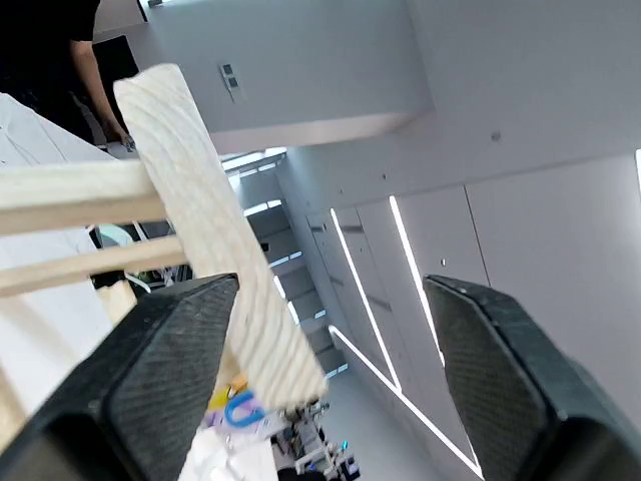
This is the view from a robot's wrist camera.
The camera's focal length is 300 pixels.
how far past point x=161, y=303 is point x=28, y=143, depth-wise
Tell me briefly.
Roughly 0.38 meters farther from the camera.
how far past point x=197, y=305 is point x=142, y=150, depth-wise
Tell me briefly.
Roughly 0.05 meters farther from the camera.
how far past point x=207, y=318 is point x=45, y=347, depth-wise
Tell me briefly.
Roughly 0.23 meters farther from the camera.
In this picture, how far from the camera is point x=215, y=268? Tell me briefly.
Roughly 0.13 meters.
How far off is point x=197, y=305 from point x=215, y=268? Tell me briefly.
Best guess: 0.06 meters.
